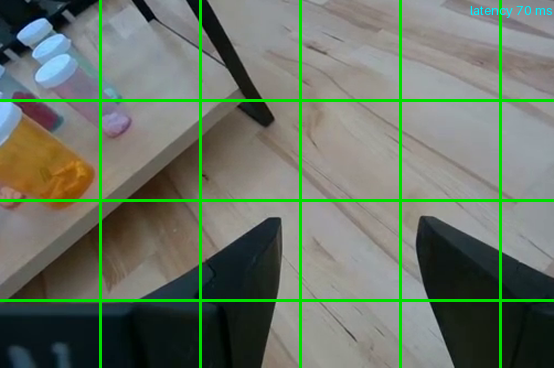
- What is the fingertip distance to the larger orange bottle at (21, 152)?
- 214mm
